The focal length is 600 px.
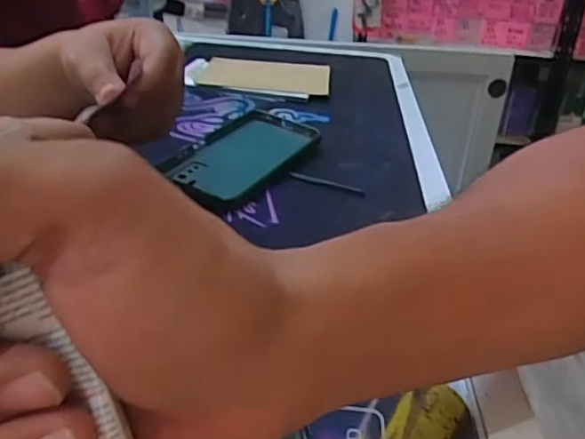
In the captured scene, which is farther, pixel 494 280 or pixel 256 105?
pixel 256 105

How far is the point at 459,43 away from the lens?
209.6 centimetres

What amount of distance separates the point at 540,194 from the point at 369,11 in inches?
72.19

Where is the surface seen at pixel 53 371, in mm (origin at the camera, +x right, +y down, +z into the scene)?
(-51, 33, 128)

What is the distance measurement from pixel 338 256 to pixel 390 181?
320 millimetres

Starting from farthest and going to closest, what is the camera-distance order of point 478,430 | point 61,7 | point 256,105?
point 61,7
point 256,105
point 478,430

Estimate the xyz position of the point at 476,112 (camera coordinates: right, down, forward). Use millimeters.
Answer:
(323, -189, 1052)

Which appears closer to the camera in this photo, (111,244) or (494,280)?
(111,244)

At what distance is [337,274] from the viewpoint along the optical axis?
172 millimetres

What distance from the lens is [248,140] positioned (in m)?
0.529

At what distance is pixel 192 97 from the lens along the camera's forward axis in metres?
0.647

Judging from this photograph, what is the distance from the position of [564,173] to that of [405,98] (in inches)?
19.48

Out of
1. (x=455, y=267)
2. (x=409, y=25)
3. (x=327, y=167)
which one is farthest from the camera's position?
(x=409, y=25)

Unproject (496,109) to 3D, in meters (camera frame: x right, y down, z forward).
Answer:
(0.359, -0.193, 1.052)

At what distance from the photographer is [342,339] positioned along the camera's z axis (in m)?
0.168

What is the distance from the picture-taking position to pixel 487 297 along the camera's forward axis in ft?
0.703

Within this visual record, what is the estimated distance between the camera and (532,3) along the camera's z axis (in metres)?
2.132

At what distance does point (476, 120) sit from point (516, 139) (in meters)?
1.430

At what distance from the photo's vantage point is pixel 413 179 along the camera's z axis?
495 millimetres

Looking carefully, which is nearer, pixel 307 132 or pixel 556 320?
pixel 556 320

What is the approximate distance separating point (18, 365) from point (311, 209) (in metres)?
0.333

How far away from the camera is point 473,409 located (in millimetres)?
276

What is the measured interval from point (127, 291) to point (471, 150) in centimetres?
104.3
